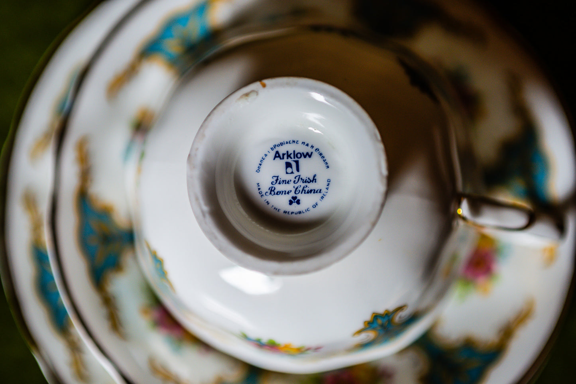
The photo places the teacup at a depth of 14 centimeters.
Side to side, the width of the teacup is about 8 centimeters.
